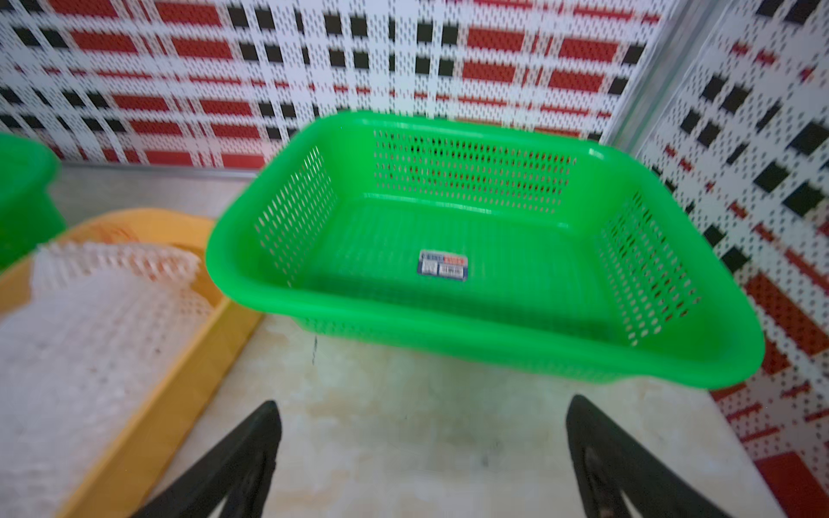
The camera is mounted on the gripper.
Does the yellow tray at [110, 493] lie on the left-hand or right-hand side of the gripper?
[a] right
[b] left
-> [b] left
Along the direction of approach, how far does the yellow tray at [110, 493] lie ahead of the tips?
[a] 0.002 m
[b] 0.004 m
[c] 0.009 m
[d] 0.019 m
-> [d] 0.019 m
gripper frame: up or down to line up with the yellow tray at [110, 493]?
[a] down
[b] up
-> [a] down
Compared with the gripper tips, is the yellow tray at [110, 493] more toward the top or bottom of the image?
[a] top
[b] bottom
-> [b] bottom
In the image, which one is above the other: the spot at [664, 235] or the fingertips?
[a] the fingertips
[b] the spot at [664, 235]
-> [b] the spot at [664, 235]
